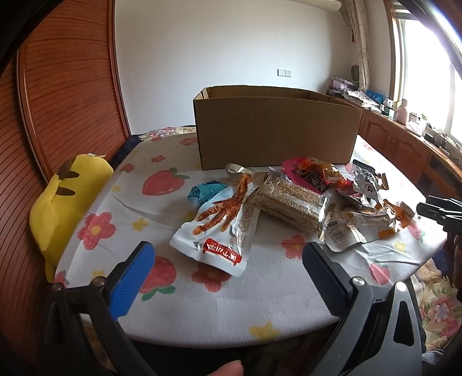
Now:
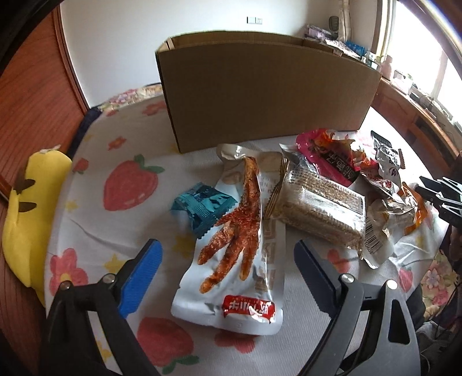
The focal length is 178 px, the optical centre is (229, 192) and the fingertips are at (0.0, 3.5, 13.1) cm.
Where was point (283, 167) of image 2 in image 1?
[266, 177]
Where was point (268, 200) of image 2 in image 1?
[250, 194]
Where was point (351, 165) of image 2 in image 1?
[323, 180]
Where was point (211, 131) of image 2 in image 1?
[225, 156]
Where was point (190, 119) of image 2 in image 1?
[211, 146]
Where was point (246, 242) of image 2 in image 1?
[229, 212]
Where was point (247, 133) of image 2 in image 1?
[251, 160]
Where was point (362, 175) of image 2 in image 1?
[338, 191]
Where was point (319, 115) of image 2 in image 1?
[311, 149]
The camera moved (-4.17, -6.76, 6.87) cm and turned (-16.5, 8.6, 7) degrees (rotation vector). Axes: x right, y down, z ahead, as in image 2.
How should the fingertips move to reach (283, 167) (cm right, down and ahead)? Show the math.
In image 1: (266, 177)
Lens distortion: small
With the camera's turn undone = (266, 177) rotated by (16.5, -8.6, -7) degrees = (235, 120)
Disparity in x = 235 - 283 = -48 px
Pixels from centre = 235 - 229 = 6 px
Depth = (focal length · move right - pixels from centre · move ahead) / disparity = (178 · (-4.17) - 6 · 6.87) / (-48) = (-742.26 - 41.22) / (-48) = -783.48 / (-48) = 16.3 cm
Right of the camera ≈ 5.2 cm
Down from the camera ≈ -2.4 cm
Offset = (right, down, depth) - fingertips = (5.2, -2.4, 16.3) - (0.0, 3.5, 13.1) = (5.2, -5.9, 3.2) cm
Is that point where the fingertips would close? no
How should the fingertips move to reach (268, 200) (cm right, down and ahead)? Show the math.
In image 1: (250, 194)
Lens distortion: small
With the camera's turn undone = (250, 194) rotated by (16.5, -8.6, -7) degrees = (220, 141)
Disparity in y = 141 - 200 = -59 px
Pixels from centre = 141 - 192 = -51 px
Depth = (focal length · move down - pixels from centre · move ahead) / disparity = (178 · (-6.76) - (-51) · 6.87) / (-59) = (-1203.28 - (-350.37)) / (-59) = -852.91 / (-59) = 14.5 cm
Right of the camera = (x - centre x) · depth / focal length = (268 - 229) · 14.5 / 178 = 3.2 cm
Down from the camera = (y - centre y) · depth / focal length = (200 - 192) · 14.5 / 178 = 0.7 cm
Offset = (right, down, depth) - fingertips = (3.2, 0.7, 14.5) - (0.0, 3.5, 13.1) = (3.2, -2.8, 1.4) cm
Is that point where the fingertips would close? no
